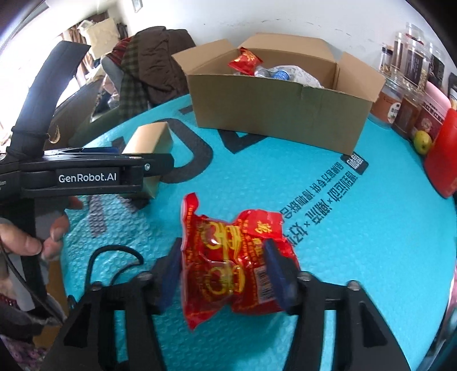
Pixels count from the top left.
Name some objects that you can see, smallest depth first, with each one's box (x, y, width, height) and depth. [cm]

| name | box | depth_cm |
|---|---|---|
| cardboard box | [173, 33, 212, 122] | 15.8 |
| clear plastic bottle | [254, 65, 68, 23] | 24.0 |

